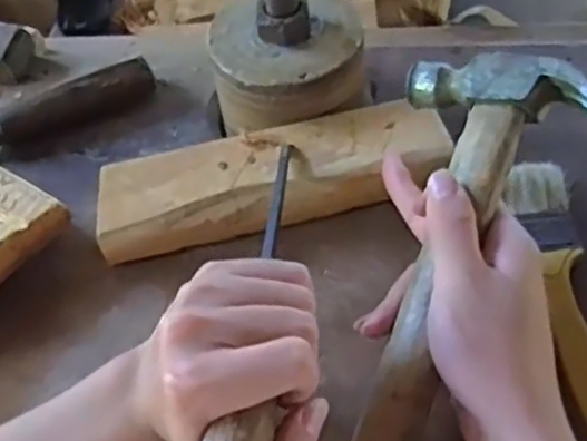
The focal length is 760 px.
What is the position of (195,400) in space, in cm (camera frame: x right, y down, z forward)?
(-3.9, 7.1, 30.5)

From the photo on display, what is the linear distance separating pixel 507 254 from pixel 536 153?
14.8 cm

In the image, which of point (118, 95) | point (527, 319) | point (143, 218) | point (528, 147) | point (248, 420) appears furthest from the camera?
point (118, 95)

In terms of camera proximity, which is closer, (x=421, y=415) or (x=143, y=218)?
(x=421, y=415)

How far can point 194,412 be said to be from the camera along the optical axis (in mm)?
307

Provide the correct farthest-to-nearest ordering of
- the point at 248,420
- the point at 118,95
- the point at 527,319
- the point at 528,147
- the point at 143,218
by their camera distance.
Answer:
the point at 118,95
the point at 528,147
the point at 143,218
the point at 527,319
the point at 248,420

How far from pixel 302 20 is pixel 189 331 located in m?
0.237

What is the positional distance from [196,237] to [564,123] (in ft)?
0.842

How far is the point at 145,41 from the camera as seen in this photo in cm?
62.9

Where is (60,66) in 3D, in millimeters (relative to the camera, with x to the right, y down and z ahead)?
(-184, -122, 593)

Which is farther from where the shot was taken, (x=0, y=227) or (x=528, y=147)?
(x=528, y=147)

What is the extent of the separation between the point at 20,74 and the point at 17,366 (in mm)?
242

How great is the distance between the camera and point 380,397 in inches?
14.68

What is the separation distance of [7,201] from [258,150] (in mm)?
157

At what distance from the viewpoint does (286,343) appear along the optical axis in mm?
310

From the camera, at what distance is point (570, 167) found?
48.3 cm

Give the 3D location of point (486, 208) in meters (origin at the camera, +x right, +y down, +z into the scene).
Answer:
(0.099, -0.006, 0.392)

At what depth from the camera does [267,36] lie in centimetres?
47.4

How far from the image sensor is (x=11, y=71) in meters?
0.568

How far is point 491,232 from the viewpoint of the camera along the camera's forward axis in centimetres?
39.0

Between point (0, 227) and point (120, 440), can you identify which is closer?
point (120, 440)

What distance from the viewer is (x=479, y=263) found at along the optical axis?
1.185ft

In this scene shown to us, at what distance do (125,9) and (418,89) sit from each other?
43.3cm
